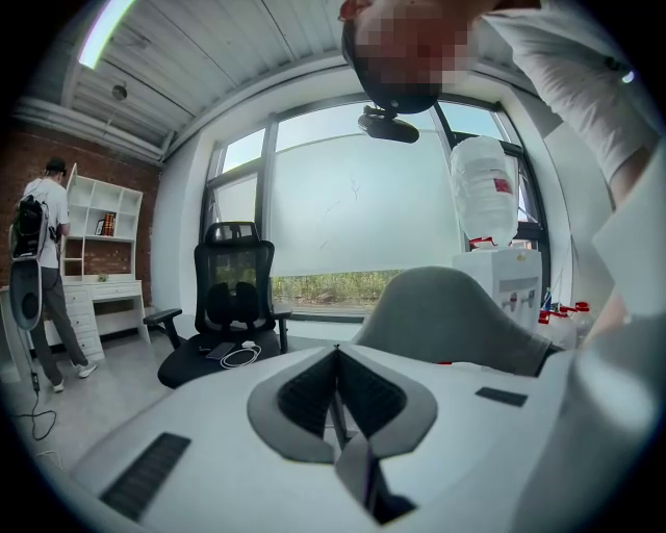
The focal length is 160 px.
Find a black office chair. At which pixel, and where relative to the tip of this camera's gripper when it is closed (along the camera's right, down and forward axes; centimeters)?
[232, 312], offset (-62.1, 22.3, 72.9)

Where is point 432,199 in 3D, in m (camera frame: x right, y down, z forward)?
(0.767, -0.530, 1.043)

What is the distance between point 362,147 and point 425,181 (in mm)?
607

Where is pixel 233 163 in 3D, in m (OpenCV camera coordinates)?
(-1.261, -1.311, 1.571)

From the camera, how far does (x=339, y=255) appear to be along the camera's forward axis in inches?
48.34

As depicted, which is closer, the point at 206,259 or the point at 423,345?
the point at 423,345

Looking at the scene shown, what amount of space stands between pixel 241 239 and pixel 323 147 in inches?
43.50

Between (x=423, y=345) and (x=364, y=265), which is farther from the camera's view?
(x=364, y=265)

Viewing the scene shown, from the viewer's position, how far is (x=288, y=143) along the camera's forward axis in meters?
1.327

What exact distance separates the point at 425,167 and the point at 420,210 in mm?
394

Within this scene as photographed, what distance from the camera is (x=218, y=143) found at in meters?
1.517

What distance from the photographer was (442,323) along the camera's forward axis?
0.356 metres

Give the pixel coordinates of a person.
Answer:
[43,270]

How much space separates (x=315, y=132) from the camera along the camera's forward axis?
1.257 m

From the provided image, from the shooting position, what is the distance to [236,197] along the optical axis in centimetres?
153.4

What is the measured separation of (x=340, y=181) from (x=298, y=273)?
85.6 cm

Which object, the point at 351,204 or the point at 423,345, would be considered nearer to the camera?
the point at 423,345

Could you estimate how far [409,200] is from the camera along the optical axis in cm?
108.7

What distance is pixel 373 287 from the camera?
3.912ft
